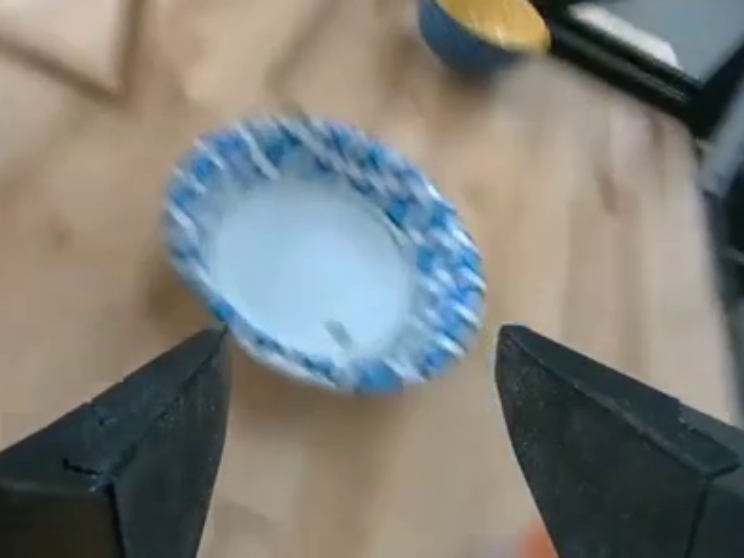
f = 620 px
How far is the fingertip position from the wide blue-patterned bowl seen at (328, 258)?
10.7 in, roughly.
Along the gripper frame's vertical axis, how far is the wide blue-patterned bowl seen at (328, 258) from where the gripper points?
It's 3.2 in down in the gripper's frame.
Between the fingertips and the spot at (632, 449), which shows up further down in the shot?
The spot at (632, 449) is further down in the shot.
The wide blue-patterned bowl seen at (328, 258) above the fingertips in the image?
Yes.
